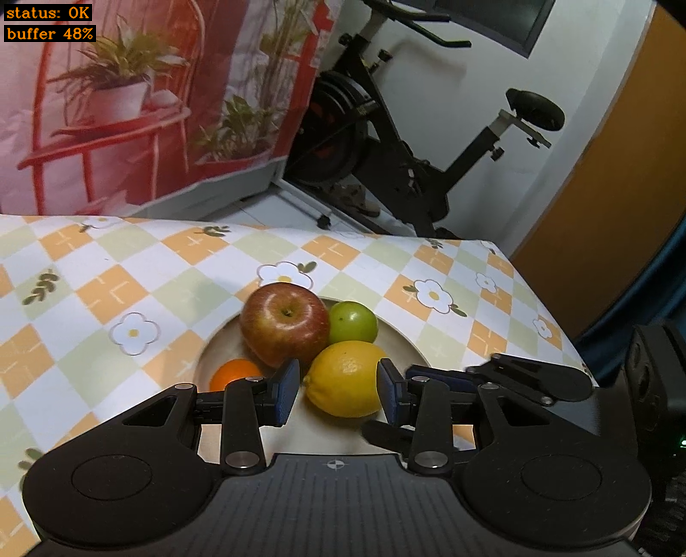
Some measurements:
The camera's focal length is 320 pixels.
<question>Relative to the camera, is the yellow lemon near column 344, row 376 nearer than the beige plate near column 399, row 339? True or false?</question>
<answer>true</answer>
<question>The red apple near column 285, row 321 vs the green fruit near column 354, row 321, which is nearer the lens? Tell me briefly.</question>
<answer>the red apple</answer>
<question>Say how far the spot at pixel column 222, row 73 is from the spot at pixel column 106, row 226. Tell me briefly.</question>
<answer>Straight line: 63.2 cm.</answer>
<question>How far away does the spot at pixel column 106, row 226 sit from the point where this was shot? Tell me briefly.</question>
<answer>Around 29.4 cm.</answer>
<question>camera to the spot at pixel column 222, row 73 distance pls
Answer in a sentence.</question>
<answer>I'd say 67.4 cm.</answer>
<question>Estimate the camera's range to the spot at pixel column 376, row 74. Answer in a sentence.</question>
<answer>It's roughly 120.1 cm from the lens.</answer>
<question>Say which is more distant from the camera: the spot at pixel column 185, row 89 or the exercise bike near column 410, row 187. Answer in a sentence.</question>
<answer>That's the exercise bike near column 410, row 187.</answer>
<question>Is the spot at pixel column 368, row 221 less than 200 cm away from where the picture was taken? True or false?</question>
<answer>true</answer>
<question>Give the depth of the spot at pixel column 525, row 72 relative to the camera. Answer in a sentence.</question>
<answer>I'd say 87.7 cm.</answer>
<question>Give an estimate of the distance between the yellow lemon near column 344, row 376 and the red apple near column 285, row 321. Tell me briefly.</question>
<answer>5.4 cm</answer>
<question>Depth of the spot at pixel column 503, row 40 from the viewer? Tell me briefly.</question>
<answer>Depth: 87.8 cm.</answer>
